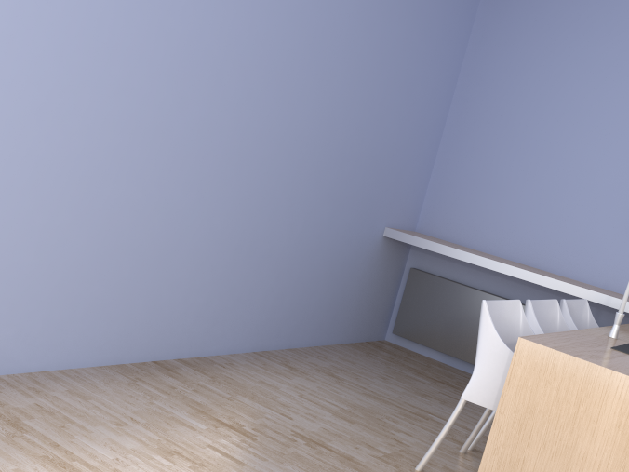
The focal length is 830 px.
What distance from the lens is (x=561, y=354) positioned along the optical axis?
3.10m

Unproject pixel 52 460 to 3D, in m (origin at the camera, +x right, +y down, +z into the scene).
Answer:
(-0.87, 0.74, 2.72)

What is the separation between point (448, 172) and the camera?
5949 mm

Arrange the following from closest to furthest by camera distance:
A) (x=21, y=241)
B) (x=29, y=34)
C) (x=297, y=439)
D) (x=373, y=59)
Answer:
(x=29, y=34) → (x=21, y=241) → (x=297, y=439) → (x=373, y=59)

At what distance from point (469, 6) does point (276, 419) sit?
3427 millimetres

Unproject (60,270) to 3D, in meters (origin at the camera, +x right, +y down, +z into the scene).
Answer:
(-1.07, 0.15, 3.48)

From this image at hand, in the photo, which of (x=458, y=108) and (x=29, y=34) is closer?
(x=29, y=34)

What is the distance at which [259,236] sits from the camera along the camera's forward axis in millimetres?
4537

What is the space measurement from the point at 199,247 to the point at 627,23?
3.17m

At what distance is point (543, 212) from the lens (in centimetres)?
555

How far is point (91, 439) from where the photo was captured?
2.96 m

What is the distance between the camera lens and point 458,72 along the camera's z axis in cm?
593

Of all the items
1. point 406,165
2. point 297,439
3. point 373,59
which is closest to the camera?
point 297,439

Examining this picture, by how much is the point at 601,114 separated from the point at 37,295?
12.3 ft

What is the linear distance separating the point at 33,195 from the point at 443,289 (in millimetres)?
3304

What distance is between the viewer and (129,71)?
350 cm

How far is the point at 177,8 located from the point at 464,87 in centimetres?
284

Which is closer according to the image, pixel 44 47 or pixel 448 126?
pixel 44 47

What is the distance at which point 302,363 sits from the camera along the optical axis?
4.82 metres

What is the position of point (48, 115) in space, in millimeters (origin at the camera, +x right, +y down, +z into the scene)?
(-1033, -466, 3231)

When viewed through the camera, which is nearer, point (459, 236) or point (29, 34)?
point (29, 34)

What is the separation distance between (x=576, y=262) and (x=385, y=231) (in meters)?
1.27

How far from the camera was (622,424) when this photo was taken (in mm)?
2963
